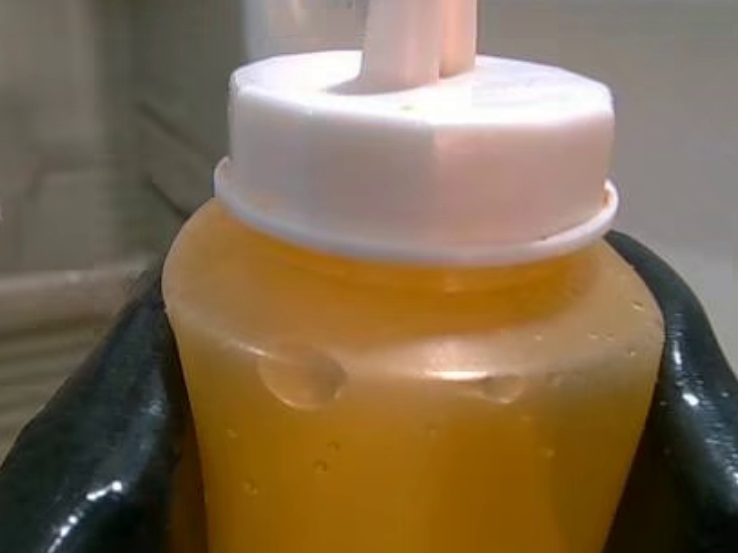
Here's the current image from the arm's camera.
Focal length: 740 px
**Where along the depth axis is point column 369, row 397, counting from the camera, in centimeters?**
5.6

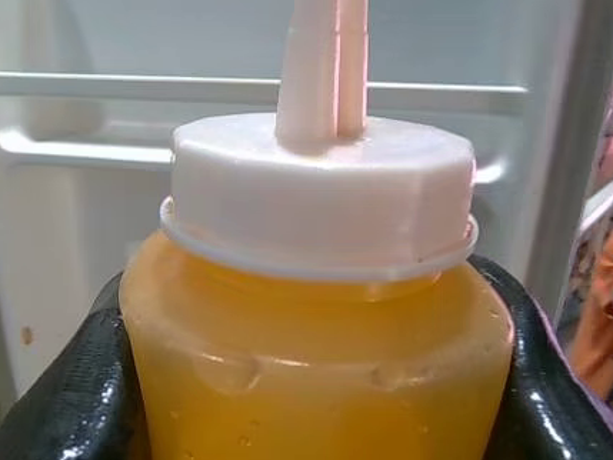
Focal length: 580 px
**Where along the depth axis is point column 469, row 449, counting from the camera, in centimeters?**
6.6

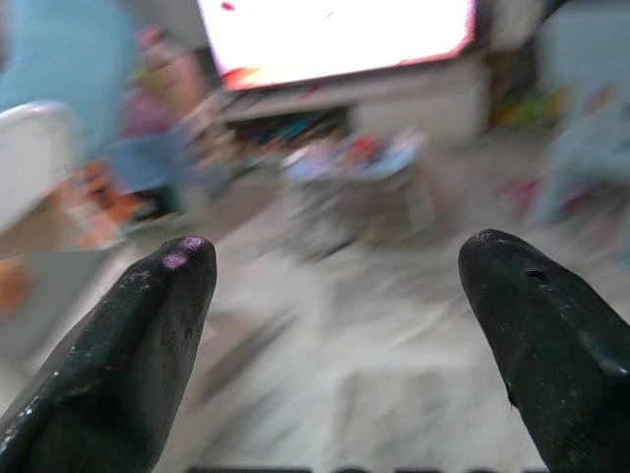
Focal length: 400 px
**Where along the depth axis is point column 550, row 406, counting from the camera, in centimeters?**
6.7

